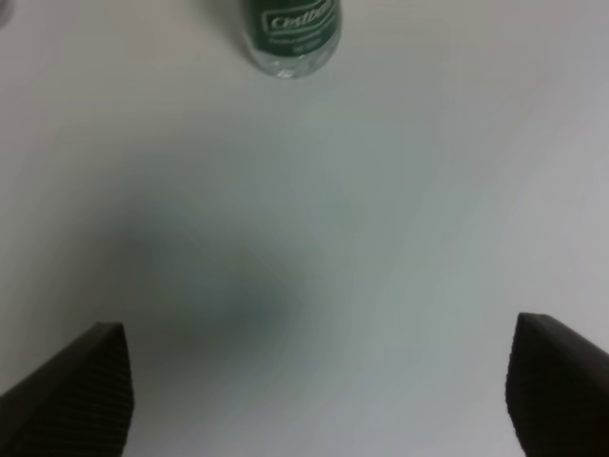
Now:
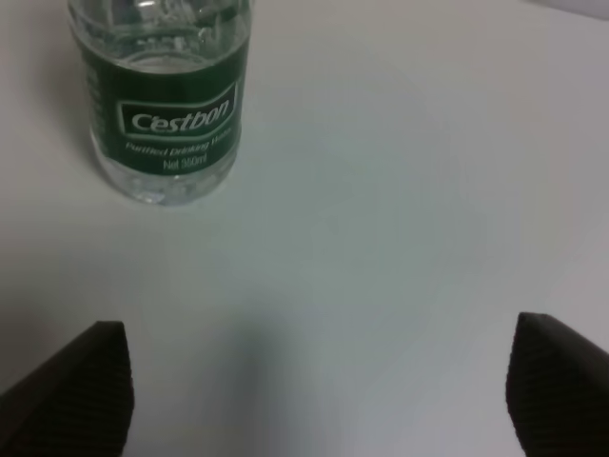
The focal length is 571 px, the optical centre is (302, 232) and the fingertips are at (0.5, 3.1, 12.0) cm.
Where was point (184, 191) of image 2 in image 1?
[307, 66]
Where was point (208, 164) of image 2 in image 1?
[322, 43]
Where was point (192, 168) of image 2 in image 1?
[312, 48]
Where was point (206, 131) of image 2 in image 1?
[318, 21]
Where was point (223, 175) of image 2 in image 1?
[333, 50]
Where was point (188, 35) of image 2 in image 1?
out of view
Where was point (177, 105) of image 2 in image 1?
[299, 8]
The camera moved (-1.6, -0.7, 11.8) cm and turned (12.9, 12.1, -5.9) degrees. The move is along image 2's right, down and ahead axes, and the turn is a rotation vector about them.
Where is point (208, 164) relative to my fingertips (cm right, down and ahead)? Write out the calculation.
Same point in image 1: (322, 43)
Lens distortion: small, but the point shifts too little to triangulate reliably
Depth ≈ 22.8 cm
Right of the camera = (x − centre x) × depth ÷ focal length = (208 − 302) × 22.8 ÷ 571 = -3.8 cm
Down from the camera = (y − centre y) × depth ÷ focal length = (164 − 232) × 22.8 ÷ 571 = -2.7 cm
From the fingertips = (right, down, depth) − fingertips = (-3.8, -2.7, 22.8) − (0.5, 3.1, 12.0) = (-4.3, -5.8, 10.8) cm
Between the fingers? no
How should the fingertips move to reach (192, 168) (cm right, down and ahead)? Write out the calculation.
Same point in image 1: (312, 48)
Lens distortion: small, but the point shifts too little to triangulate reliably
Depth ≈ 22.4 cm
Right of the camera = (x − centre x) × depth ÷ focal length = (192 − 302) × 22.4 ÷ 571 = -4.3 cm
Down from the camera = (y − centre y) × depth ÷ focal length = (168 − 232) × 22.4 ÷ 571 = -2.5 cm
From the fingertips = (right, down, depth) − fingertips = (-4.3, -2.5, 22.4) − (0.5, 3.1, 12.0) = (-4.8, -5.6, 10.4) cm
Between the fingers? no
